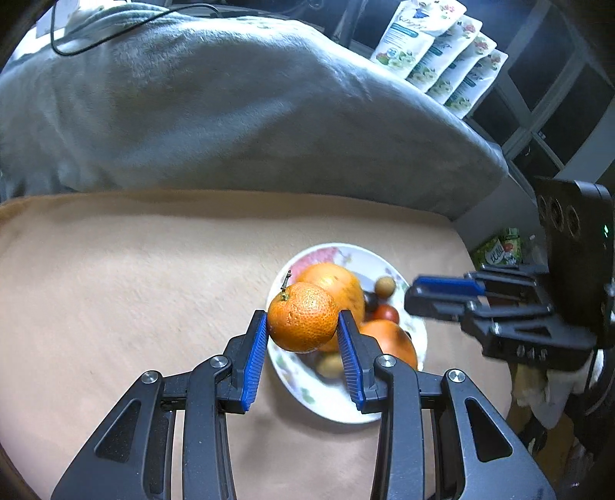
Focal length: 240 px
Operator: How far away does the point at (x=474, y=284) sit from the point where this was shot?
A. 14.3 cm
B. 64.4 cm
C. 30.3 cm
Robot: A.
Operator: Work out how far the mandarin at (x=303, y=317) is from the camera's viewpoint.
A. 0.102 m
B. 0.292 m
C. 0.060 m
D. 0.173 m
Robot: A.
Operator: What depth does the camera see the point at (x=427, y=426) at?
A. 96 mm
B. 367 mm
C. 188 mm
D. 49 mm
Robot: C.
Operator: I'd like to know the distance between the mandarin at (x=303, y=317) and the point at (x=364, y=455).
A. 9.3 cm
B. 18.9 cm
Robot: B.
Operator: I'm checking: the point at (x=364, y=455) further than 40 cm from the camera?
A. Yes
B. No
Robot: B.
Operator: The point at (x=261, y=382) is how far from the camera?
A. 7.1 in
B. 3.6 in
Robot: A.
